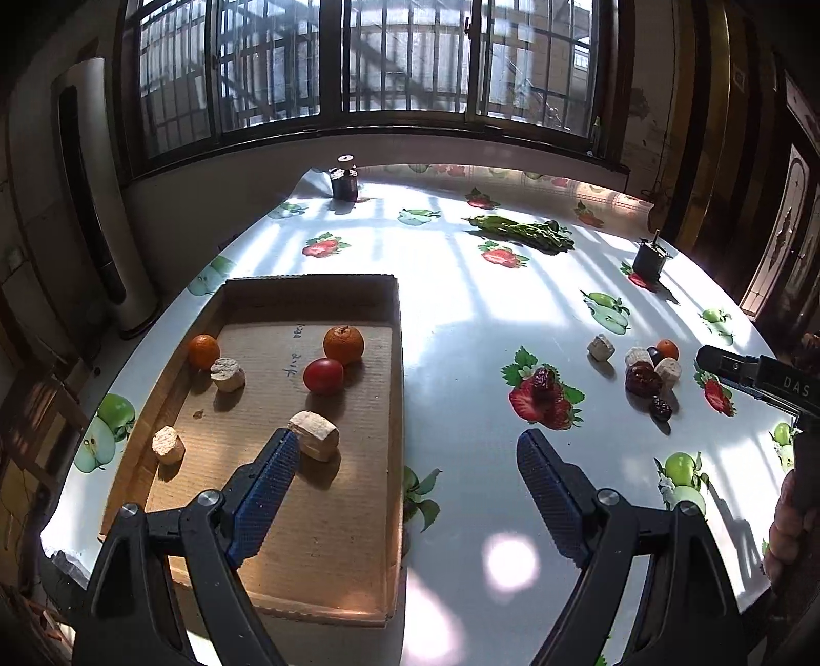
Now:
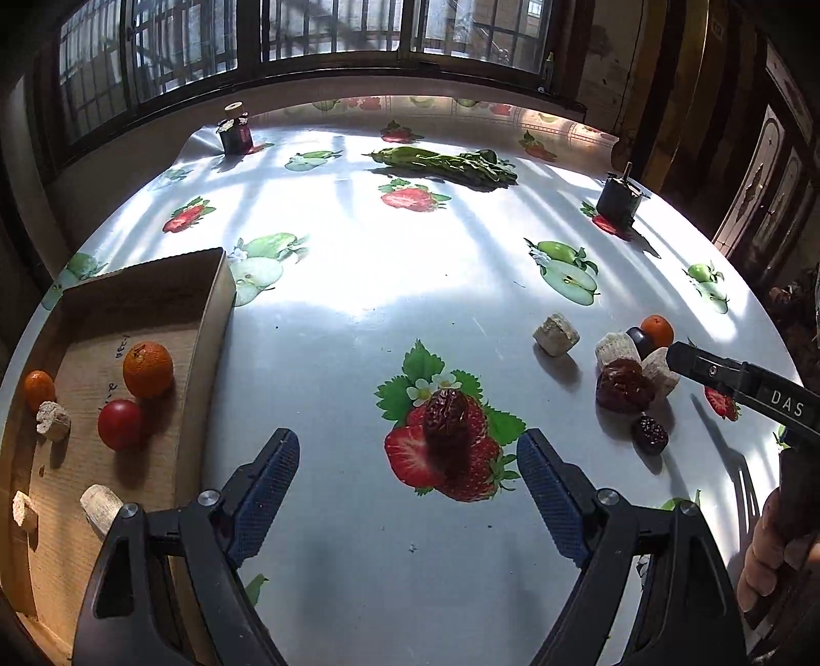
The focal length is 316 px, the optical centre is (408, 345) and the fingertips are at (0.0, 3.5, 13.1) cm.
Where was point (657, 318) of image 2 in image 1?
[667, 341]
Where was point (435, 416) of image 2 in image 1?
[539, 379]
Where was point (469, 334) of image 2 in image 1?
[549, 344]
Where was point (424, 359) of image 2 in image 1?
[526, 356]
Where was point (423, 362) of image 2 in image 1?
[525, 358]
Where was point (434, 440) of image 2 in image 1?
[537, 395]
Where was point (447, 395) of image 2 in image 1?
[544, 370]
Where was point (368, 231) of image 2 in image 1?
[478, 278]
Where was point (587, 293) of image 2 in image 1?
[621, 327]
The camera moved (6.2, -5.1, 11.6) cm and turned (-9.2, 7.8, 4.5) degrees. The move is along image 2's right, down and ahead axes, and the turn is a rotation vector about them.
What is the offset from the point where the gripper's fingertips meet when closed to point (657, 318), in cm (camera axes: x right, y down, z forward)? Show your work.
Same point in image 1: (667, 341)
Lens distortion: too large to triangulate
Depth by eye ≈ 18.9 cm
Right of the camera ≈ 19.5 cm
Down from the camera ≈ -2.1 cm
Offset = (right, down, depth) - fingertips = (19.5, -2.1, 18.9) - (0.0, 3.5, 13.1) = (19.5, -5.6, 5.8) cm
Between the fingers? no
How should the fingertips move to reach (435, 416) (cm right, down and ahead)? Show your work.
Same point in image 1: (539, 379)
Lens distortion: small
With the camera's turn undone = (539, 379) rotated by (9.2, -7.8, -4.5) degrees = (491, 319)
Shift in y = 319 - 416 = -97 px
Pixels from centre = 319 - 345 = -26 px
Depth = (focal length * move down - pixels from centre * move ahead) / shift = (316 * (-5.1) - (-26) * 11.6) / (-97) = (-1611.6 - (-301.6)) / (-97) = -1310 / (-97) = 13.5 cm
Right of the camera = (x - centre x) * depth / focal length = (435 - 408) * 13.5 / 316 = 1.2 cm
Down from the camera = (y - centre y) * depth / focal length = (416 - 345) * 13.5 / 316 = 3.0 cm
Offset = (right, down, depth) - fingertips = (1.2, 3.0, 13.5) - (0.0, 3.5, 13.1) = (1.2, -0.5, 0.4) cm
Between the fingers? maybe
